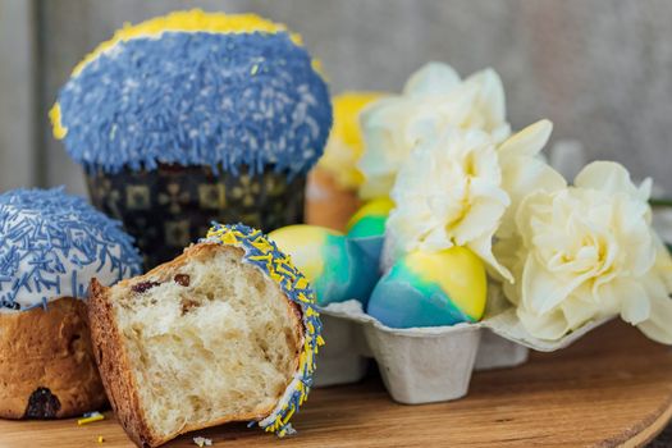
1. what depth is the small easter cake seen at (195, 126) at
Round it. Reply in plain English.
The small easter cake seen at (195, 126) sits about 0.68 metres away.
2. Looking at this picture, how long is the cardboard egg carton? Round it. Reply in plain English.
0.13 metres or so.
3. The dyed easter egg seen at (432, 289): how long? Round it. Reply in plain English.
0.05 metres, roughly.
4. Please work out how wide the small easter cake seen at (195, 126) is. Round it. Reply in plain English.
Best guess: 0.13 metres.
